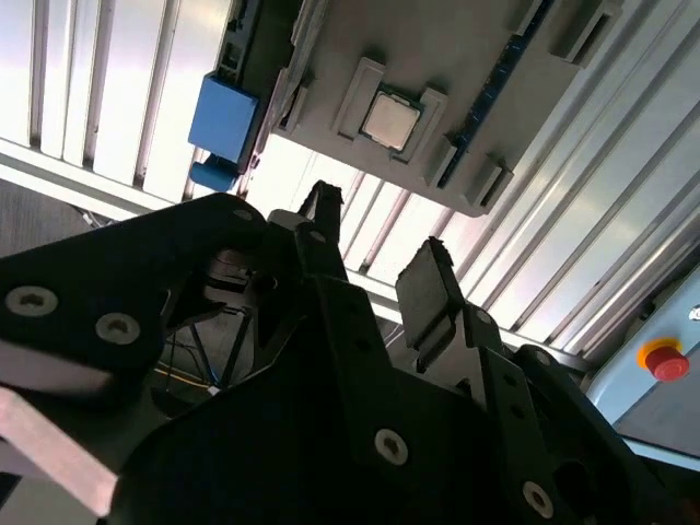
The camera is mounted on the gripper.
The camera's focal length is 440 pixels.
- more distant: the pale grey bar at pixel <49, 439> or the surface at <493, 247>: surface at <493, 247>
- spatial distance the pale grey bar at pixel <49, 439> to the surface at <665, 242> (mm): 436
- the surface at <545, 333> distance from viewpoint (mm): 417
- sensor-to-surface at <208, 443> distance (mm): 60
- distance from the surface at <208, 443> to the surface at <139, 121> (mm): 323
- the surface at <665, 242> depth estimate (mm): 363
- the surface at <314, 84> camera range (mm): 295
